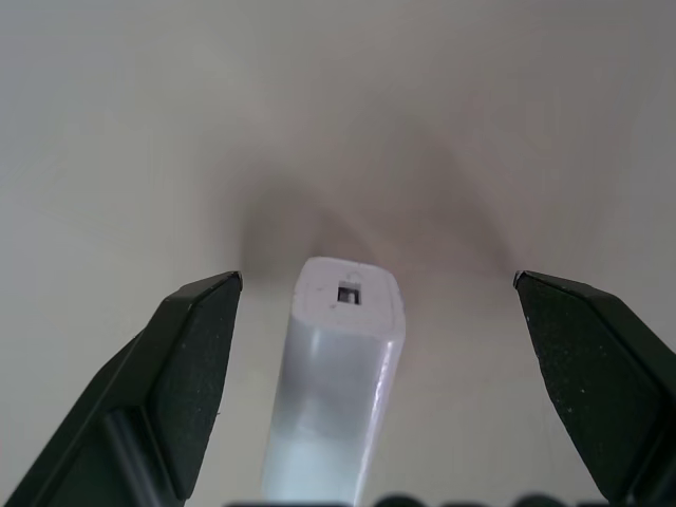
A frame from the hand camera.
the surface at x=307, y=222 depth from viewpoint:
108 millimetres
depth of the white charger seen at x=335, y=407:
83 millimetres
the surface at x=342, y=256 z distance from camera:
109 millimetres
range to the surface at x=192, y=473:
71 millimetres
